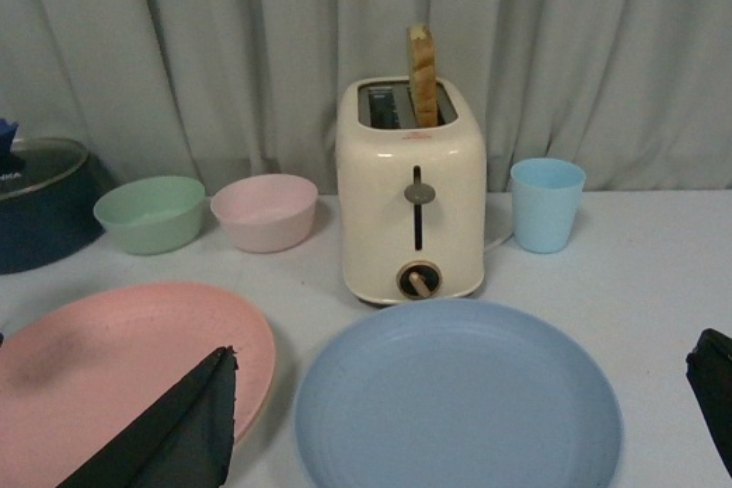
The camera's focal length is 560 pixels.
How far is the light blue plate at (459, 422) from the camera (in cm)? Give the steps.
Physical size ~ 22.3 cm
Opposite edges: (295, 427), (621, 427)
Size in the image = 621 - 295 = 326 px
Distance = focal length * physical size / size in the image = 560 * 22.3 / 326 = 38.3 cm
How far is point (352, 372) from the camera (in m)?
0.444
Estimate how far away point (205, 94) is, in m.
0.654
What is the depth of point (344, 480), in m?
0.363
